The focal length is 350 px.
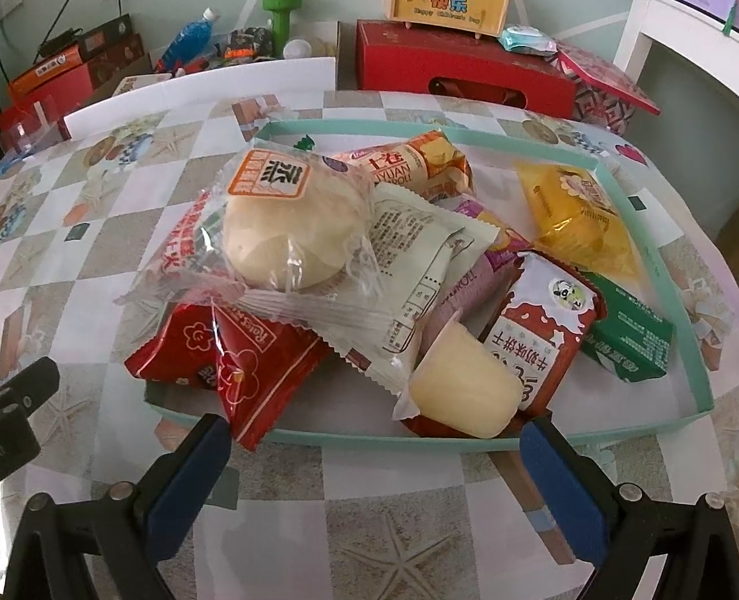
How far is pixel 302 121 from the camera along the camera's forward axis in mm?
248

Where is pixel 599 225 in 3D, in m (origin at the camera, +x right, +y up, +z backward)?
(0.129, 0.043, -0.162)

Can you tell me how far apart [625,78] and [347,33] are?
54.9 centimetres

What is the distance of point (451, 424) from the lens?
0.12 metres

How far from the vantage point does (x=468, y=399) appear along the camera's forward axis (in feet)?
0.37

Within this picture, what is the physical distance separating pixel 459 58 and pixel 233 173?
0.43 m

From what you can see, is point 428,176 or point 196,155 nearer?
point 428,176

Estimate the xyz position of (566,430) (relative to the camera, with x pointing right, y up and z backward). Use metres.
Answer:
(0.097, -0.063, -0.143)

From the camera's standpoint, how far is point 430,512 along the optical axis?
12.6cm

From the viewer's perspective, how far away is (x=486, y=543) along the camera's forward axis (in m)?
0.12

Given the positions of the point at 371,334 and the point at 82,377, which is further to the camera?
the point at 82,377

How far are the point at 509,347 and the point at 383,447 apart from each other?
0.07 m

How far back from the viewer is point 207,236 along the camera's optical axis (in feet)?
0.32

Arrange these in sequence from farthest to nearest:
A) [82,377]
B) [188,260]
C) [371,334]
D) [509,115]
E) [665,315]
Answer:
[509,115]
[665,315]
[82,377]
[371,334]
[188,260]

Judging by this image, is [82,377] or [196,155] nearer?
[82,377]

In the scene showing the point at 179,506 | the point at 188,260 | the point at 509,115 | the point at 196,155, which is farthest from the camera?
the point at 509,115

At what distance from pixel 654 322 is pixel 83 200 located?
0.45 m

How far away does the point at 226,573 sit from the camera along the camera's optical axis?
10.4 cm

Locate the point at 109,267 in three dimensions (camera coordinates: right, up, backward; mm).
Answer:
(-181, 24, -194)

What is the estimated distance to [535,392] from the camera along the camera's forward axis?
13.3 cm

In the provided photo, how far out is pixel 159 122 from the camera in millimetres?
298

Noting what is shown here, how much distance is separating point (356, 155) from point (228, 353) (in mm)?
136

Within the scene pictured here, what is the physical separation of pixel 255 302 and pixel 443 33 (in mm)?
607
